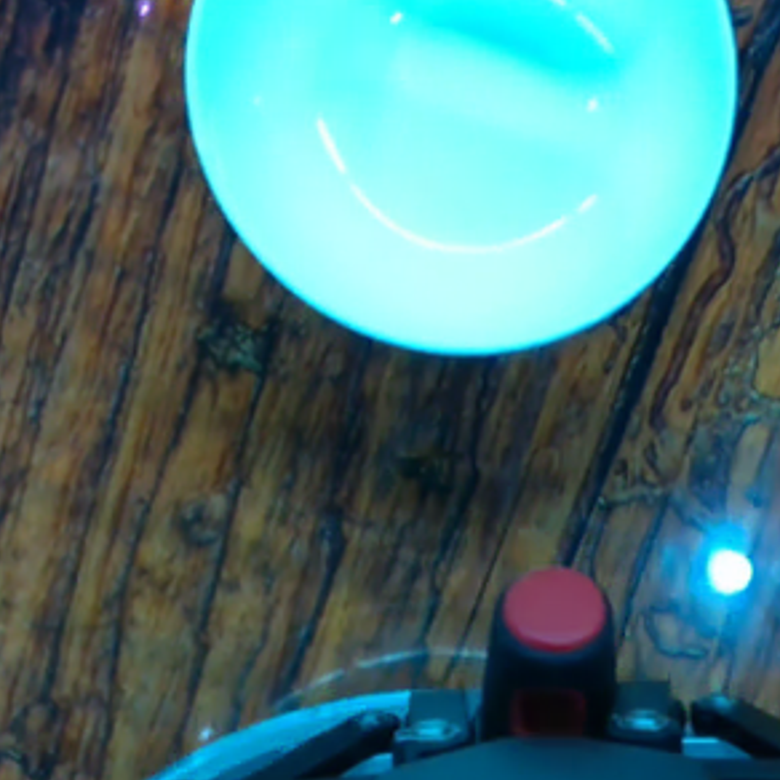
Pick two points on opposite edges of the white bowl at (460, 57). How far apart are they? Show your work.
True span ≈ 15.3 cm
Edge pixels: (193, 126), (730, 126)
Span in the image = 730 − 193 = 537 px
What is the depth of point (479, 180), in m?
0.404
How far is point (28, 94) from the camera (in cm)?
40.2
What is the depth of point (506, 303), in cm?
37.3
